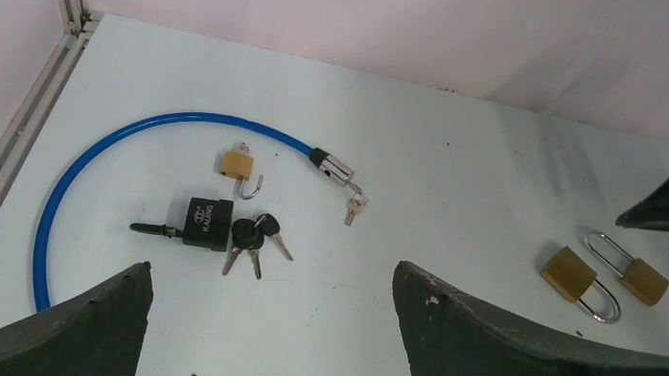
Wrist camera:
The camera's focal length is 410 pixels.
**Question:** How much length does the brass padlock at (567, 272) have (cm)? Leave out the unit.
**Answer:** 11.0

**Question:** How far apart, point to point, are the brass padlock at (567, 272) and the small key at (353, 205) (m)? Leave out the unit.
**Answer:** 0.287

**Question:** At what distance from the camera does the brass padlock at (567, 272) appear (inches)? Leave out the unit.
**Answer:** 20.5

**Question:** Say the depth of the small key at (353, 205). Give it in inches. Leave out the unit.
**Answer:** 20.5

